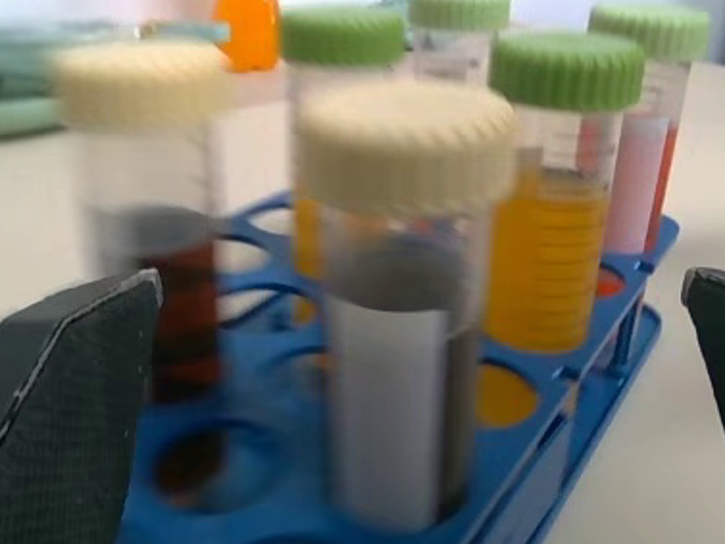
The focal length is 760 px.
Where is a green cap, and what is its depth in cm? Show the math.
Location: (547, 68)
Endpoints: (490, 62), (641, 78)
Apparent size = sqrt((641 - 490)^2 + (78 - 62)^2) = 152 px
Real size: about 3.5 cm
Depth = focal length * real size / apparent size = 760 * 3.5 / 152 = 17.5 cm
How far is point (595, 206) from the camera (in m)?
0.186
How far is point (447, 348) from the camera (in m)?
0.129
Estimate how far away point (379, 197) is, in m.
0.119
